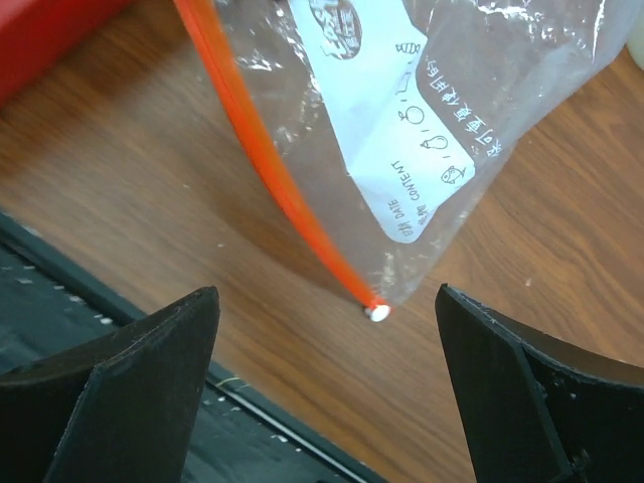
Input: In this picture, the white printed label is left of the gripper or right? Tell me briefly.
Output: Right!
Input: How much approach distance remains between the fingertips and the white printed label? Tell me briefly.
Output: Approx. 2.3 inches.
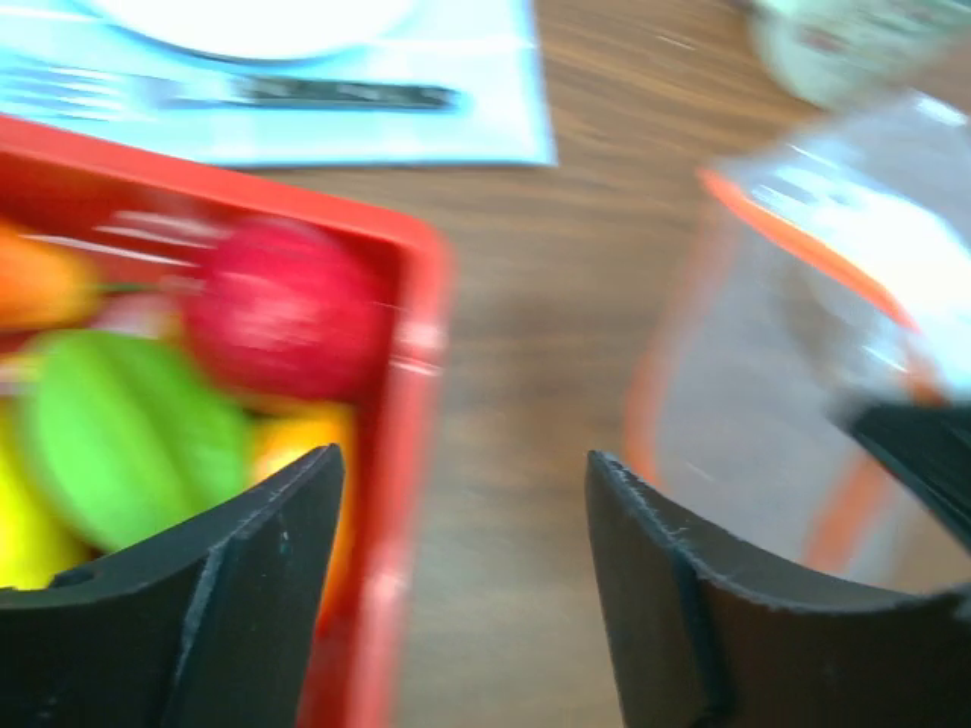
Input: In this picture, the red fruit is left of the gripper or right? Tell me briefly.
Output: Left!
Input: How much approach distance remains between the fingertips and the red fruit? Tell me briefly.
Output: Approx. 2.7 inches.
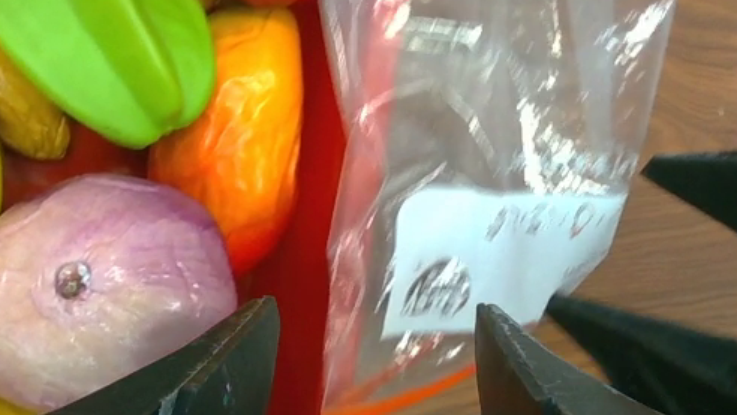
Input: In this picture, the purple onion is left of the gripper or right? Tell me briefly.
Output: Left!
Input: How much approach distance remains between the fingertips and the purple onion? Tell me briefly.
Output: Approx. 0.6 inches.
